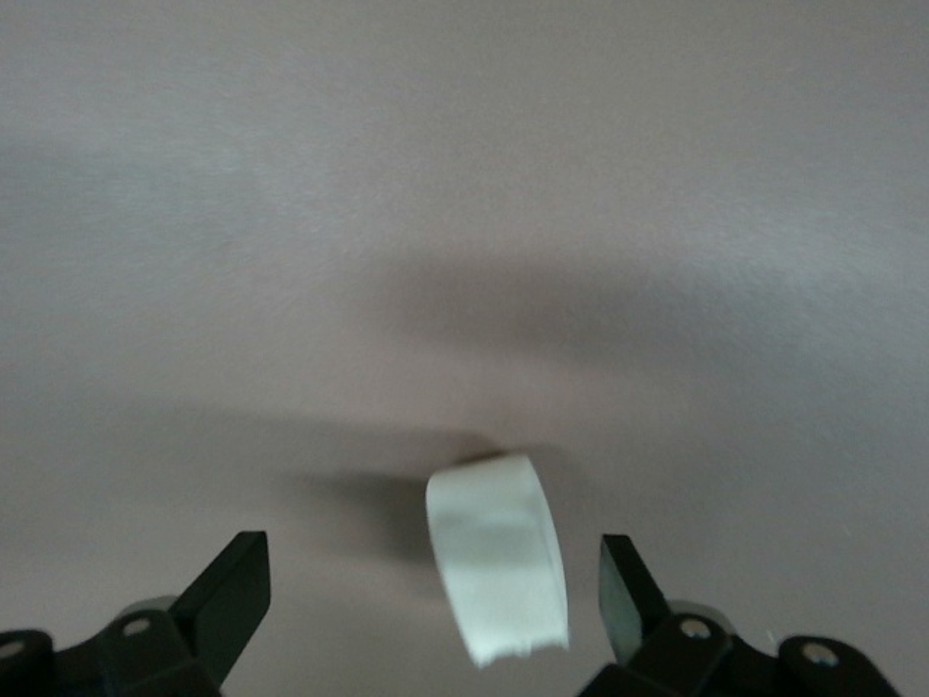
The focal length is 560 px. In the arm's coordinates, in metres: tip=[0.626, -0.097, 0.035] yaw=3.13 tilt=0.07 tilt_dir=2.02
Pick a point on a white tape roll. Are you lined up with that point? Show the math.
White tape roll: at (498, 559)
Where the gripper would land: (434, 555)
Offset right in the image ≈ 0.020 m
Offset up in the image ≈ -0.001 m
Image right, in the arm's axes = (cos(yaw), sin(yaw)) = (cos(3.13), sin(3.13)) = (-1.000, 0.012)
Image up, in the arm's axes = (-sin(yaw), cos(yaw)) = (-0.012, -1.000)
Move = offset right × image right + offset up × image up = 0.020 × (-1.000, 0.012) + (-0.001) × (-0.012, -1.000) = (-0.020, 0.001) m
Target = tip + move = (0.626, -0.097) + (-0.020, 0.001) = (0.606, -0.096) m
Distance to move = √((-0.020)² + 0.001²) = 0.02002 m
Lined up (within 0.02 m)? 0.02002 ≥ 0.02, so no
